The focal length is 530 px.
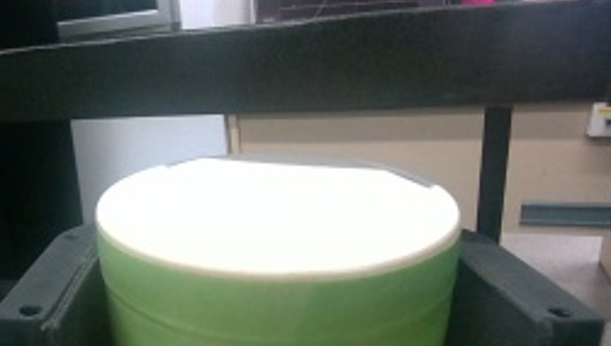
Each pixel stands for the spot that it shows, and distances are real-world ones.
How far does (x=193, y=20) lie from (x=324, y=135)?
1.644 feet

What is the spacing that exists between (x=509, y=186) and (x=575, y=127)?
7.80 inches

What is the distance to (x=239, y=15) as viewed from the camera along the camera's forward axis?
1.705 m

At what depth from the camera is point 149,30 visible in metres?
1.558

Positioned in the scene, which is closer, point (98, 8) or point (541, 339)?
point (541, 339)

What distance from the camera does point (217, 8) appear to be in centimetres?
154.5

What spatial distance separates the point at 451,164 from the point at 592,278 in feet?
1.784

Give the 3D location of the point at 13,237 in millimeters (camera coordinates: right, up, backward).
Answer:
(-985, -213, -1646)

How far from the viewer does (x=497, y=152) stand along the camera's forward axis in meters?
0.303

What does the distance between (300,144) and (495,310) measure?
1.513 metres

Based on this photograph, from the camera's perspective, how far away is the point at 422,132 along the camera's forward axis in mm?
1498

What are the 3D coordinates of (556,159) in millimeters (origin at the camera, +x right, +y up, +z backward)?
(613, 28, -1438)

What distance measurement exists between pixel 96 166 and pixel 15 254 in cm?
40.1

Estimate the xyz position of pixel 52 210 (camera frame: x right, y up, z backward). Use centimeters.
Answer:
(-83.3, -12.0, -163.4)

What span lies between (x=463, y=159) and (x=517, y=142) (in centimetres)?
12.9

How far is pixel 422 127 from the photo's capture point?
149.7 cm

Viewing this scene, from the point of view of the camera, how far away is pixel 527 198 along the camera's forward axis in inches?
58.22

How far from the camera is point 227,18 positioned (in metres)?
1.609

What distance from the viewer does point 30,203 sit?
163.7cm
